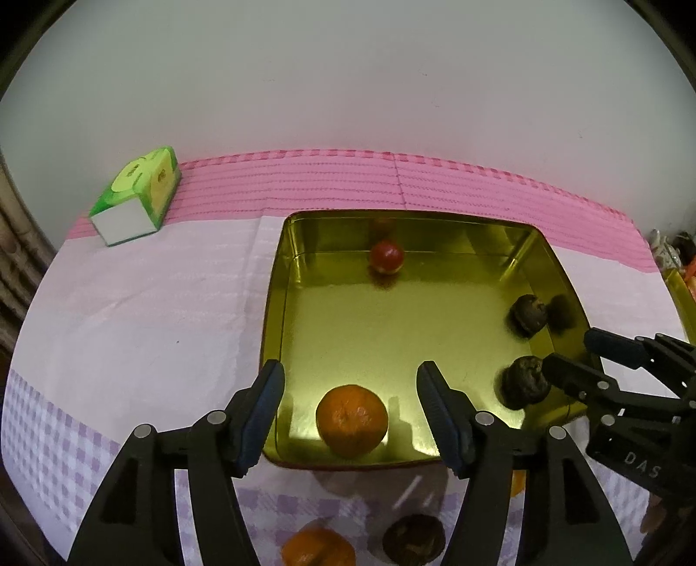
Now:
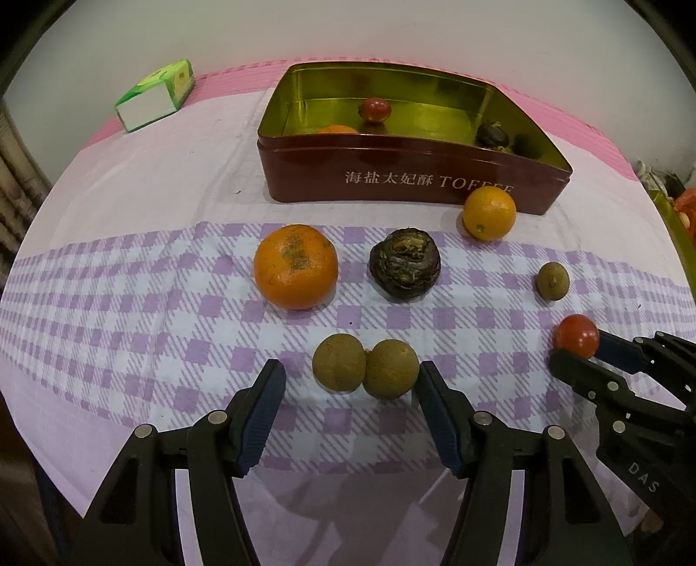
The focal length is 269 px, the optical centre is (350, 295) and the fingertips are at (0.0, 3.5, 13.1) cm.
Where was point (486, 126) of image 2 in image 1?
[525, 306]
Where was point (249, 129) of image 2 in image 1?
[241, 317]
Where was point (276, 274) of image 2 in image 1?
out of view
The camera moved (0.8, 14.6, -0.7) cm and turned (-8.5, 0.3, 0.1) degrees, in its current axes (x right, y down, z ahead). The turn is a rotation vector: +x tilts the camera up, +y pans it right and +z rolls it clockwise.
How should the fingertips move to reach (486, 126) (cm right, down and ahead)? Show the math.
Match in image 1: (525, 306)
Lens distortion: too large to triangulate
Depth by eye ≈ 20.4 cm
Right of the camera ≈ 13.6 cm
Down from the camera ≈ -16.9 cm
Offset = (right, down, depth) − fingertips = (13.6, -16.9, 20.4) − (0.0, 3.5, 13.1) = (13.6, -20.4, 7.3) cm
If I closed now, would that point be between the fingertips? no
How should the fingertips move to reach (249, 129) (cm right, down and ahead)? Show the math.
Match in image 1: (241, 317)
Lens distortion: too large to triangulate
Depth by eye ≈ 21.4 cm
Right of the camera ≈ -9.9 cm
Down from the camera ≈ -16.4 cm
Offset = (right, down, depth) − fingertips = (-9.9, -16.4, 21.4) − (0.0, 3.5, 13.1) = (-9.9, -19.9, 8.3) cm
If I closed now, would that point be between the fingertips? no
